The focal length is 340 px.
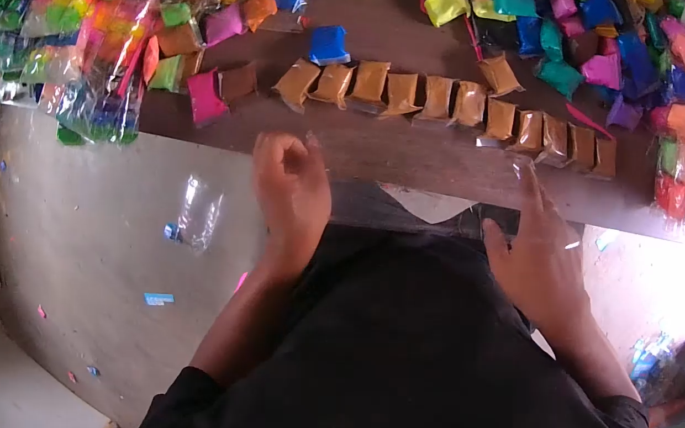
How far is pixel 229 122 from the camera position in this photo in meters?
0.439

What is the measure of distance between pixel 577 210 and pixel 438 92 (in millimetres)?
279

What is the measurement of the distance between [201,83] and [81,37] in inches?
8.56

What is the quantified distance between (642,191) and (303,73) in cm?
55.3

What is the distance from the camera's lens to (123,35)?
36.1 cm

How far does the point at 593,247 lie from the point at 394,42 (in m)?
1.170

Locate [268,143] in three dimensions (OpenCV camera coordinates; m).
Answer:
(-0.077, -0.071, 0.340)

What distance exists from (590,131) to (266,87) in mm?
463

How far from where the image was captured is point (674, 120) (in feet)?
1.004

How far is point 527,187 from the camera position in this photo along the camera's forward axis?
0.316 m

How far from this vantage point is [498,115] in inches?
15.05

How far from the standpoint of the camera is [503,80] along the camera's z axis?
0.368 m

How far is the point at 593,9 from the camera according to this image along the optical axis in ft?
1.011

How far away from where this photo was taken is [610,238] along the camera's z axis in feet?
3.439

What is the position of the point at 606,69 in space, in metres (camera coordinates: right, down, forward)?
(0.375, -0.195, 0.340)

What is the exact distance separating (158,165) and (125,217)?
28.3 cm

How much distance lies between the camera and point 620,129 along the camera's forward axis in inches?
14.69

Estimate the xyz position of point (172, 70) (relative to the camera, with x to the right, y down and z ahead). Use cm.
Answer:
(-25.3, -20.2, 41.9)
